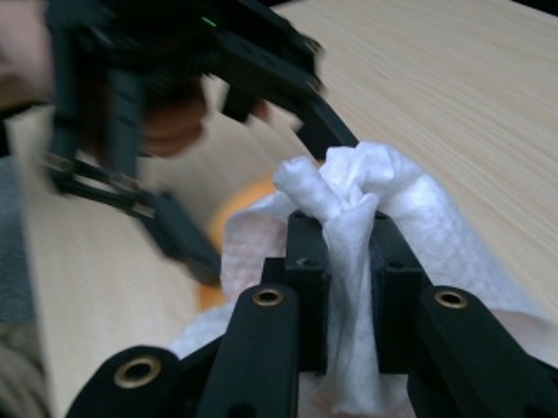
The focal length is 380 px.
Q: From this vantage point, how far off is the point at (63,23)? No need to be exact.
A: 141 millimetres.
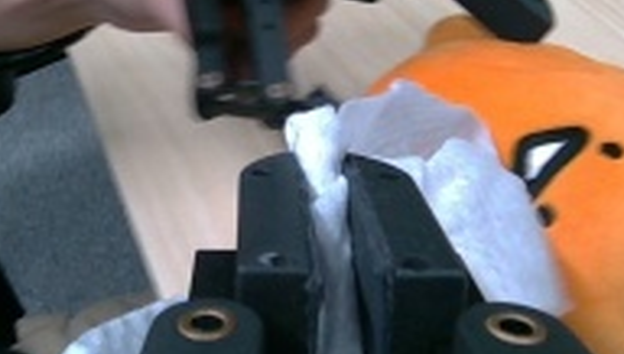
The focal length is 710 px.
Q: From this vantage point, how far off is the point at (362,34)? No need to be exact.
A: 407 millimetres.
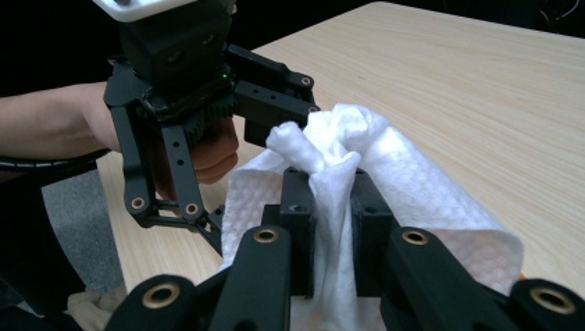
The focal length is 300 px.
Q: From this vantage point, how far off is the point at (516,71)? No need to be exact.
A: 366 millimetres.
